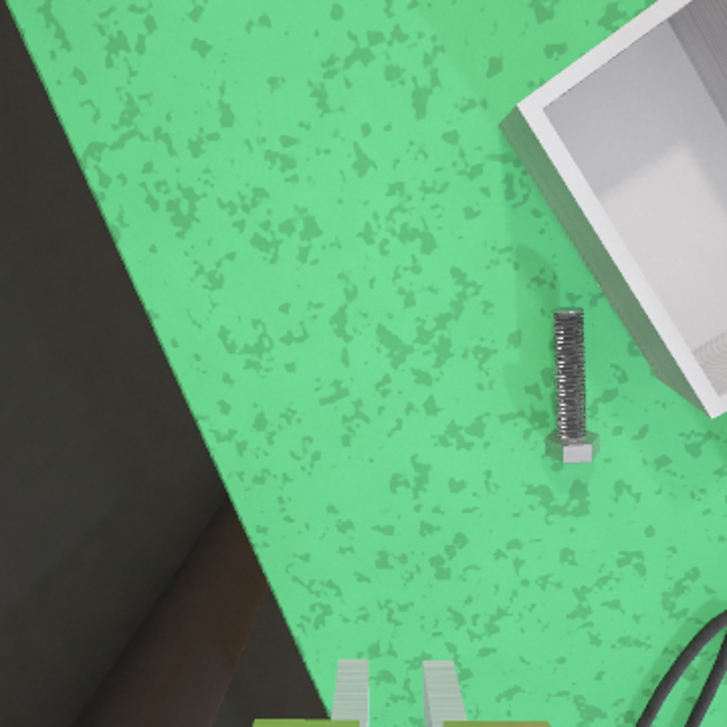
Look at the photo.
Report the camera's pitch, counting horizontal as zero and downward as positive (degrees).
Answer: 74°.
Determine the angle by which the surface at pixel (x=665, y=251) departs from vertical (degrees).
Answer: 90°.
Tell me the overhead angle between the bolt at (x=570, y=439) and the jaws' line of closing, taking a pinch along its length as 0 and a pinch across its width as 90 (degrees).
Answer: 84°.
